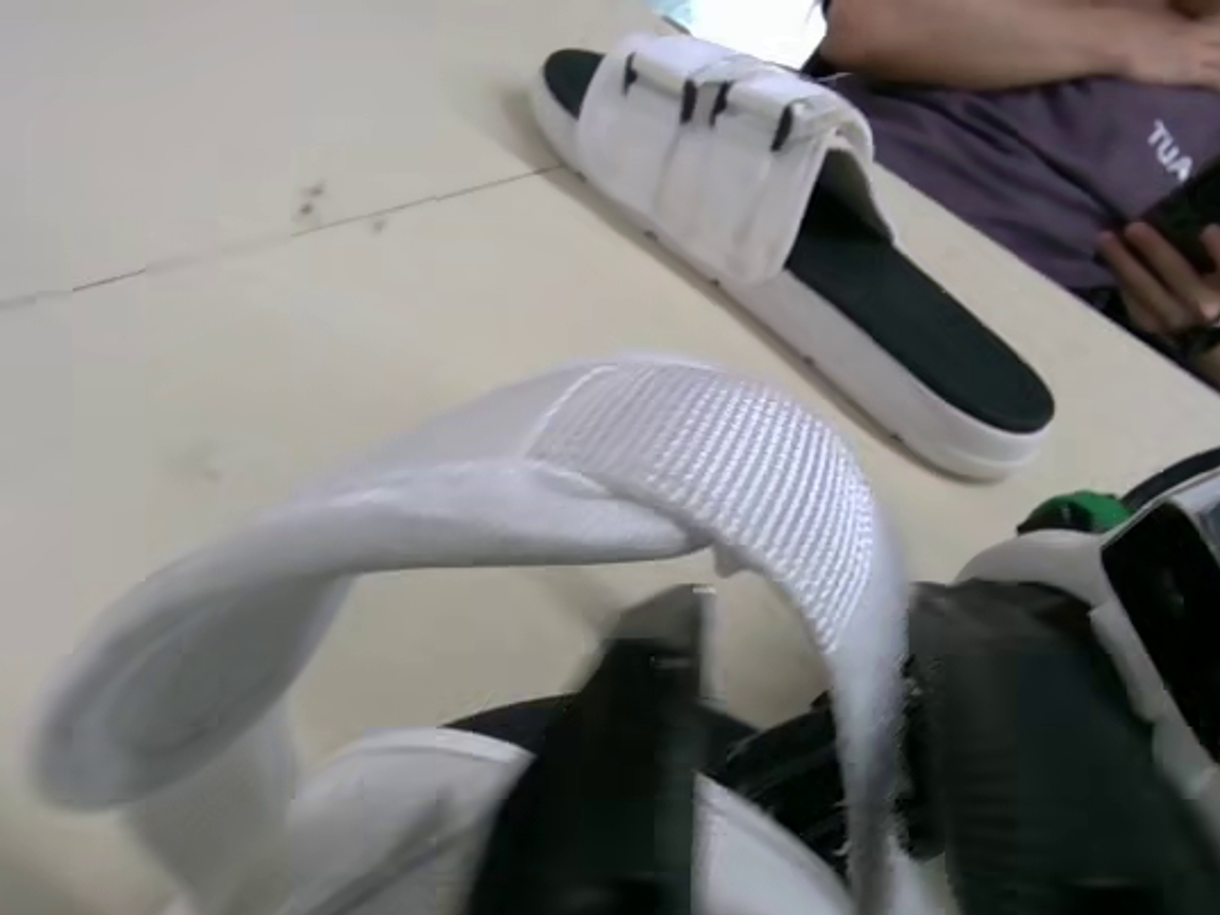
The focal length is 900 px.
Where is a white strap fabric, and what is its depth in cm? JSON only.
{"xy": [614, 459], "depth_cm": 7.0}
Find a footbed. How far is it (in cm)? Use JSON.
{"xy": [841, 259], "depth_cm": 36.5}
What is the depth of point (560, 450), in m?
0.070
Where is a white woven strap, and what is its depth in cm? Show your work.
Position in the image: (714, 141)
Edges: (693, 260), (782, 68)
Apparent size = sqrt((782 - 693)**2 + (260 - 68)**2) = 212 px
Real size ~ 7.9 cm
Distance from the camera = focal length * real size / apparent size = 900 * 7.9 / 212 = 33.5 cm
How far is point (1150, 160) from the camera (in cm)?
87.5
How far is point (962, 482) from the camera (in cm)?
33.9
